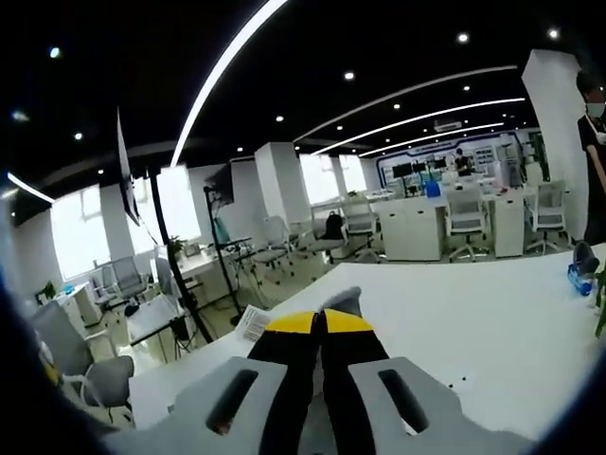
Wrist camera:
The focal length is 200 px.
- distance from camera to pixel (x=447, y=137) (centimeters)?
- It's 483.1 cm away.
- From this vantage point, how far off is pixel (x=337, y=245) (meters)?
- 2.547 m from the camera.
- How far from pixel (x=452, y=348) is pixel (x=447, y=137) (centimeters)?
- Estimated: 657.6 cm.
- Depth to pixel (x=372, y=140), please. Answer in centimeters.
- About 534.8 cm from the camera.
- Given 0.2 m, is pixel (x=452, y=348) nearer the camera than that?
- No
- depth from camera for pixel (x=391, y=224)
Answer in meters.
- The depth is 2.568 m.
